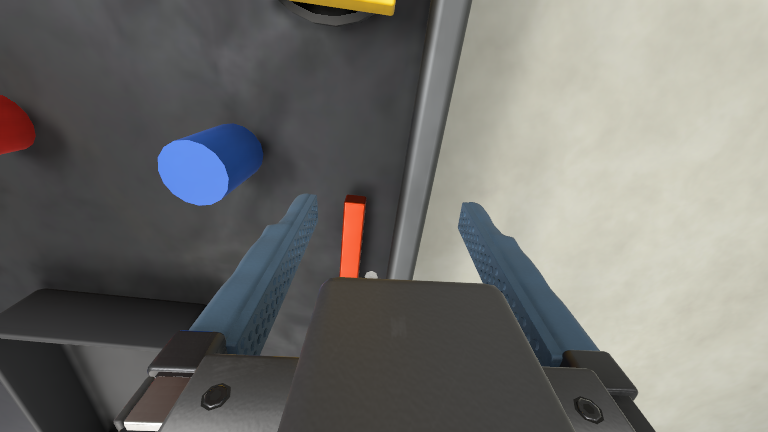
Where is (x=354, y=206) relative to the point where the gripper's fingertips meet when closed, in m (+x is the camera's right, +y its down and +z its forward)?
(-0.027, -0.005, 0.075)

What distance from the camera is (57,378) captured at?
0.33 metres

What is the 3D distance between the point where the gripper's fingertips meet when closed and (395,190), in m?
0.09

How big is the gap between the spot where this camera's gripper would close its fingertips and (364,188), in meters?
0.09

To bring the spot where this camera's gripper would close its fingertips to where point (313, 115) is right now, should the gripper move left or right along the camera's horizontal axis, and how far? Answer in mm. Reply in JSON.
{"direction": "left", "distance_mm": 58}

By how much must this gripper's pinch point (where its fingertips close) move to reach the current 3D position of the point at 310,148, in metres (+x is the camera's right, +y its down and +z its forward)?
(-0.063, -0.052, 0.072)

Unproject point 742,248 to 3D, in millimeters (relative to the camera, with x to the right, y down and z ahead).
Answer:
(1552, 141, 1277)

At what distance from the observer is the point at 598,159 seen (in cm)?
110.6

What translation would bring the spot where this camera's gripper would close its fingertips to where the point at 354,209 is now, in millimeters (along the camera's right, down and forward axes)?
(-27, -3, 77)

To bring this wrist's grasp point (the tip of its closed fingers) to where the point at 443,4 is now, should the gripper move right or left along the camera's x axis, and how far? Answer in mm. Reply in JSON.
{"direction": "right", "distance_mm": 35}

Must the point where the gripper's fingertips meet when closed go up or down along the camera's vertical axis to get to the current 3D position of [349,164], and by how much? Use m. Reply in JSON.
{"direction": "up", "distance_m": 0.040}

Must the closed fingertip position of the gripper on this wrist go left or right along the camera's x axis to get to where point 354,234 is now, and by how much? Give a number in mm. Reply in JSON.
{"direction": "left", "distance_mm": 29}

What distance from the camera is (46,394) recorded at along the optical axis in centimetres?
32.3

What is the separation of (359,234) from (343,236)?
0.01m

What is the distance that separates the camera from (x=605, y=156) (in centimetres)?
110.1

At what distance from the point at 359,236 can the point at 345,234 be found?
1.2 centimetres

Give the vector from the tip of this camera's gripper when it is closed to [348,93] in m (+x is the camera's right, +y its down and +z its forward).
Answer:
(-0.030, -0.090, 0.053)

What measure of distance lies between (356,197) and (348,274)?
0.244 ft

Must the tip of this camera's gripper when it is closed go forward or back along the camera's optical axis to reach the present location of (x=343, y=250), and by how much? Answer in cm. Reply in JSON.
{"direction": "forward", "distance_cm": 9.5}

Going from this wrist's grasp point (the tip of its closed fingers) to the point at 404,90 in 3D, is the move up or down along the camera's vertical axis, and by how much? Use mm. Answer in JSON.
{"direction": "up", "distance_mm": 91}
